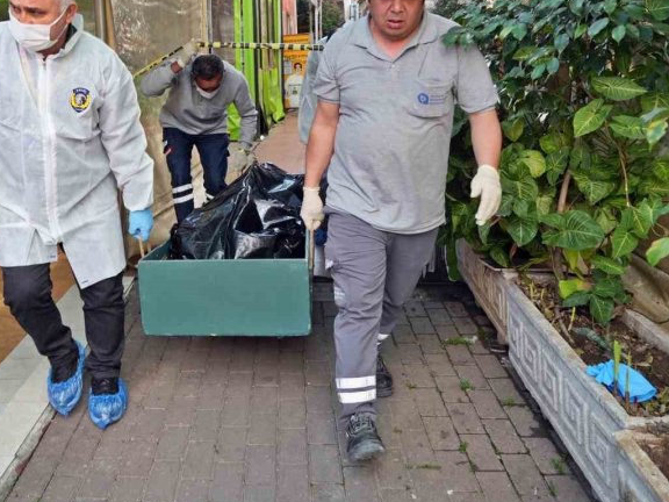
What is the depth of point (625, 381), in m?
2.506
